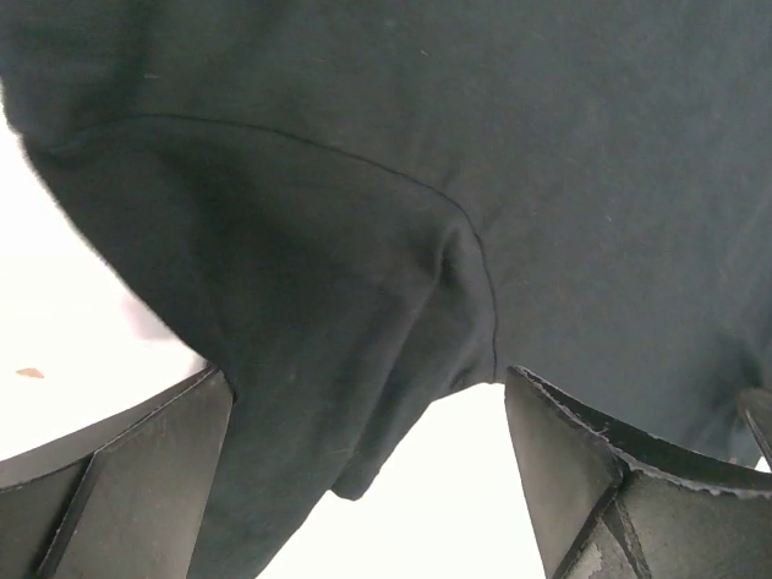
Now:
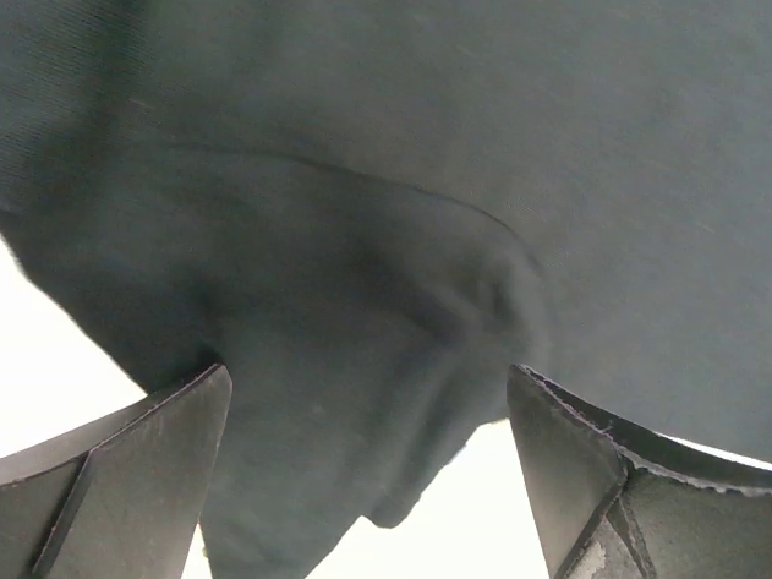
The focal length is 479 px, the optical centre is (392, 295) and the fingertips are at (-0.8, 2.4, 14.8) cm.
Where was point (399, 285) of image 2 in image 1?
[367, 256]
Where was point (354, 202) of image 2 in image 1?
[332, 177]
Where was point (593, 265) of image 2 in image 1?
[524, 244]
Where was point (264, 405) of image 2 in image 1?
[244, 374]
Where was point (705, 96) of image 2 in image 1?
[603, 108]
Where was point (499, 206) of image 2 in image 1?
[452, 188]
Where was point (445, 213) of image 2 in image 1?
[408, 191]
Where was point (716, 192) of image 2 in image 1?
[614, 188]
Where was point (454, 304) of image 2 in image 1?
[414, 275]
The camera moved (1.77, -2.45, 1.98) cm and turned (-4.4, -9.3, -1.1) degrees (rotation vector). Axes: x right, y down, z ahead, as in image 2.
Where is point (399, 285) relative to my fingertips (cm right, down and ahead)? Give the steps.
Same point in image 1: (367, 256)
Lens distortion: small
Without the rotation = (367, 256) rotated by (4.4, 9.3, 1.1) degrees = (446, 219)
Disparity in y = 219 − 285 = -66 px
Pixels from centre = 219 − 295 = -76 px
Depth = (focal length × move down − pixels from centre × move ahead) / disparity = (479 × (-2.45) − (-76) × 1.98) / (-66) = (-1173.55 − (-150.48)) / (-66) = -1023.07 / (-66) = 15.5 cm
Right of the camera = (x − centre x) × depth / focal length = (399 − 392) × 15.5 / 479 = 0.2 cm
Down from the camera = (y − centre y) × depth / focal length = (285 − 295) × 15.5 / 479 = -0.3 cm
Offset = (right, down, depth) − fingertips = (0.2, -0.3, 15.5) − (-0.8, 2.4, 14.8) = (1.0, -2.7, 0.7) cm
Would the fingertips close on that exact spot? no
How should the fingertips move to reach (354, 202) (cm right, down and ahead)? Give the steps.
Same point in image 1: (332, 177)
Lens distortion: small
Without the rotation = (332, 177) rotated by (4.4, 9.3, 1.1) degrees = (412, 138)
Disparity in y = 138 − 202 = -64 px
Pixels from centre = 138 − 295 = -157 px
Depth = (focal length × move down − pixels from centre × move ahead) / disparity = (479 × (-2.45) − (-157) × 1.98) / (-64) = (-1173.55 − (-310.86)) / (-64) = -862.69 / (-64) = 13.5 cm
Right of the camera = (x − centre x) × depth / focal length = (354 − 392) × 13.5 / 479 = -1.1 cm
Down from the camera = (y − centre y) × depth / focal length = (202 − 295) × 13.5 / 479 = -2.6 cm
Offset = (right, down, depth) − fingertips = (-1.1, -2.6, 13.5) − (-0.8, 2.4, 14.8) = (-0.3, -5.0, -1.3) cm
Would the fingertips close on that exact spot? no
